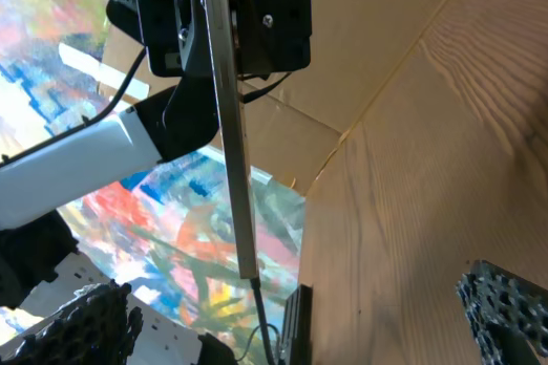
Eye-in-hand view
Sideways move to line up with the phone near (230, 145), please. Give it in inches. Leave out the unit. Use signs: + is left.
+0.8
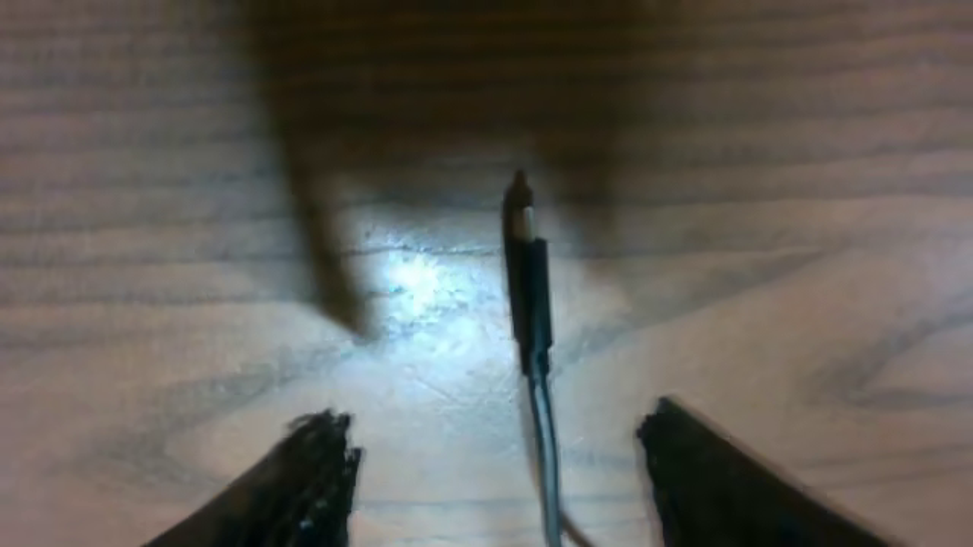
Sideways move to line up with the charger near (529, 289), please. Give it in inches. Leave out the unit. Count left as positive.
-0.4
